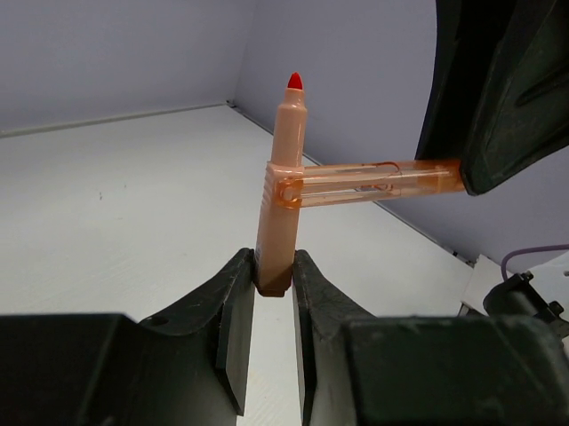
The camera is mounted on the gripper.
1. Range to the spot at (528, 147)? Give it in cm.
12.8
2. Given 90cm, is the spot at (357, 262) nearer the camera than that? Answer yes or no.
Yes
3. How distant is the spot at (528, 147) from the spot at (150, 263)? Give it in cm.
41.6
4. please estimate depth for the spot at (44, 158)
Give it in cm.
51.8
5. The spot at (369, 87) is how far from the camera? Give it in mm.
731
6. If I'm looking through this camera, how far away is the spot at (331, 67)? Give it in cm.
76.2
